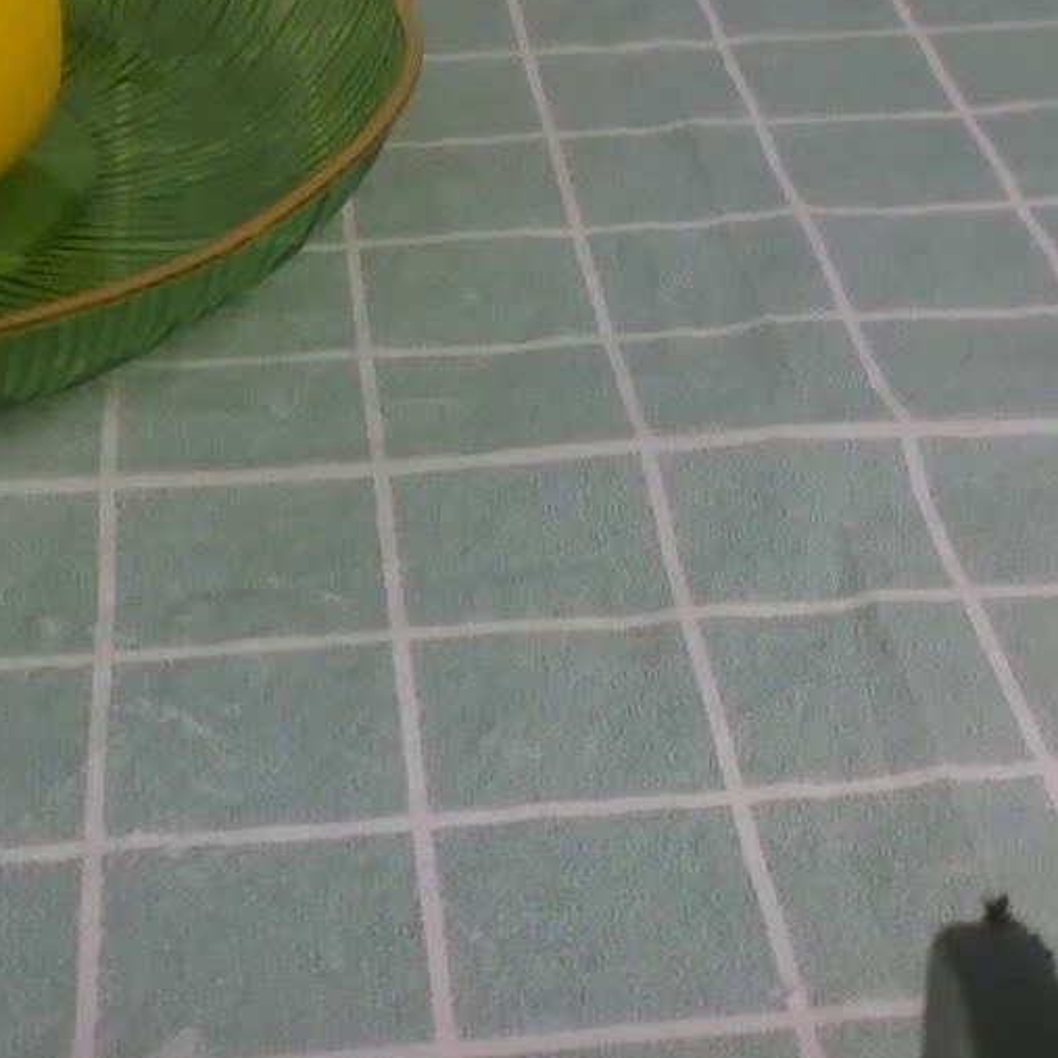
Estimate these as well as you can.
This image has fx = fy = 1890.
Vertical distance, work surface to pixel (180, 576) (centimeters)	0.0
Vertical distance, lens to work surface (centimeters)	21.5
